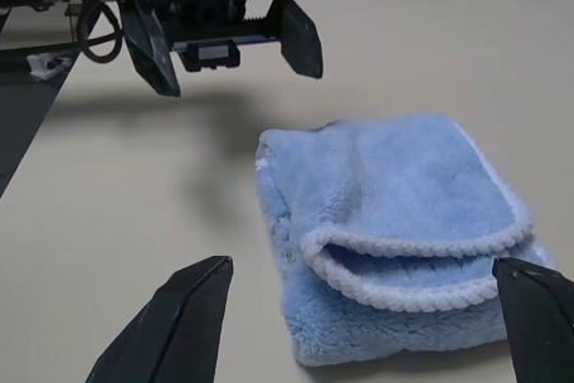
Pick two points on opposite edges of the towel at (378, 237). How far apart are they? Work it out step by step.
True size ~ 11.7 cm
Endpoints: (273, 251), (532, 219)
Apparent size = sqrt((532 - 273)**2 + (251 - 219)**2) = 261 px
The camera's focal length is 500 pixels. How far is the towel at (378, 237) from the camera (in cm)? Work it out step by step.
Distance = focal length * true size / apparent size = 500 * 11.7 / 261 = 22.4 cm
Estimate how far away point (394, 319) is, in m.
0.19
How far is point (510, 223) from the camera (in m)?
0.22
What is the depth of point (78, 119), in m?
0.37
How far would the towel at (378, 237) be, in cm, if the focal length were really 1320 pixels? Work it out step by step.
Distance = focal length * true size / apparent size = 1320 * 11.7 / 261 = 59.2 cm
